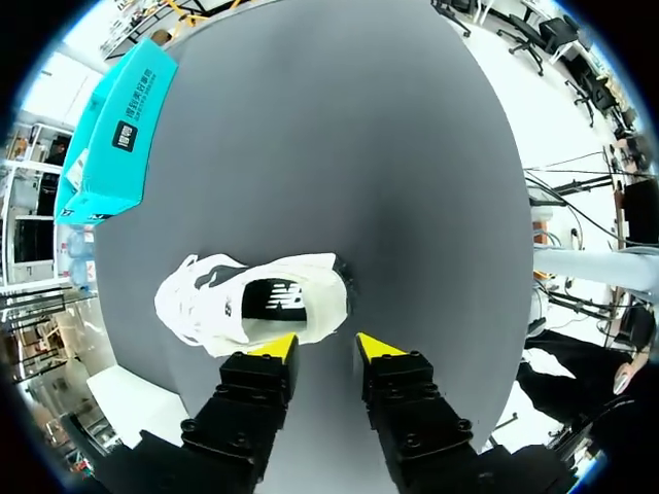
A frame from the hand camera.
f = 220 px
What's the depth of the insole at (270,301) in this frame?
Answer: 24.1 centimetres
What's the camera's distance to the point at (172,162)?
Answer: 29.5 centimetres
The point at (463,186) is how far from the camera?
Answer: 24.7 centimetres
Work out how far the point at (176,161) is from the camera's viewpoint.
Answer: 29.4 centimetres
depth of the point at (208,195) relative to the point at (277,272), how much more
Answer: 9.2 centimetres
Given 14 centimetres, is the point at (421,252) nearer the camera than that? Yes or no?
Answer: no
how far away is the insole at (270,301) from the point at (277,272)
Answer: 6.3 centimetres
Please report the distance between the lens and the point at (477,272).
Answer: 24.7 centimetres
